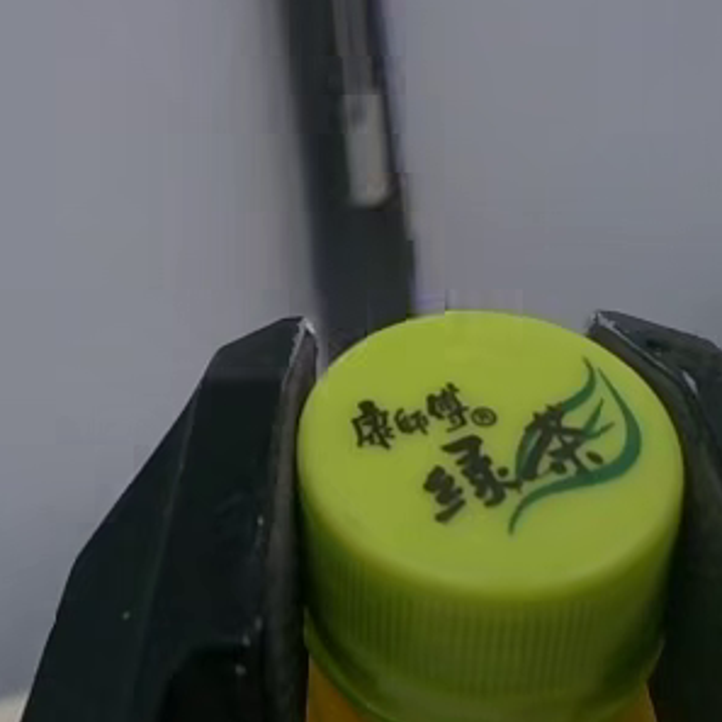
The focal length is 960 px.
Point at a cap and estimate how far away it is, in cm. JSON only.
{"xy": [489, 467], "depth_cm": 7.2}
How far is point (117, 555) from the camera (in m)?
0.065
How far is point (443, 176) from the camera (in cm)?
64.9
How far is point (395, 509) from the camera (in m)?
0.070
